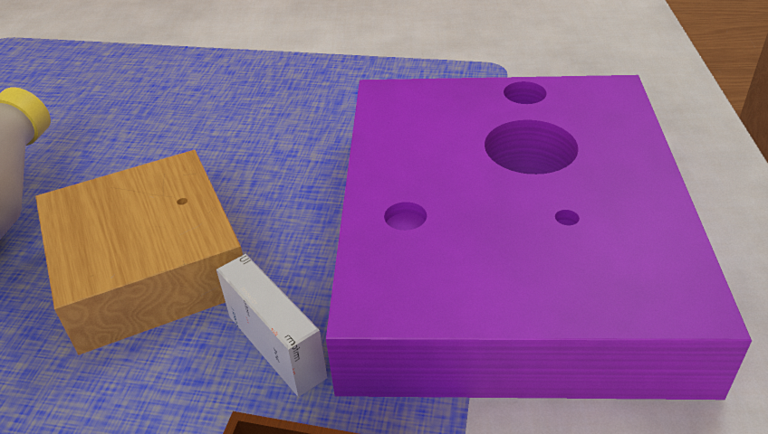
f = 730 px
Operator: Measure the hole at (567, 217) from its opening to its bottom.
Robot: approximately 0.6 cm
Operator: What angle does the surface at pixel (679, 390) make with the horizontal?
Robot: approximately 90 degrees
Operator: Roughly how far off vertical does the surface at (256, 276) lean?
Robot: approximately 89 degrees
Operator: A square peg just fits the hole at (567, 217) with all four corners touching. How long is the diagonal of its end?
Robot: approximately 1.0 cm
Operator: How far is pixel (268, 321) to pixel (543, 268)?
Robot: approximately 11.2 cm
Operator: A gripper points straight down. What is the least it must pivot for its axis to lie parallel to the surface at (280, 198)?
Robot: approximately 90 degrees
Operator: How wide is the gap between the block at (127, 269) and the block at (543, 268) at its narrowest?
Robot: approximately 4.5 cm
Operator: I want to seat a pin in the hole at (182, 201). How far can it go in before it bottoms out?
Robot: approximately 0.3 cm
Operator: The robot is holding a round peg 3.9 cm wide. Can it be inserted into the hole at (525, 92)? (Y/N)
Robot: N
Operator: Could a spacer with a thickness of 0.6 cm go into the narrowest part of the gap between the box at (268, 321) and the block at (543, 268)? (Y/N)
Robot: N
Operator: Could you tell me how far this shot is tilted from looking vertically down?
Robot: approximately 49 degrees
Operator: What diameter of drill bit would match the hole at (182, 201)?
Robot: approximately 0.5 cm
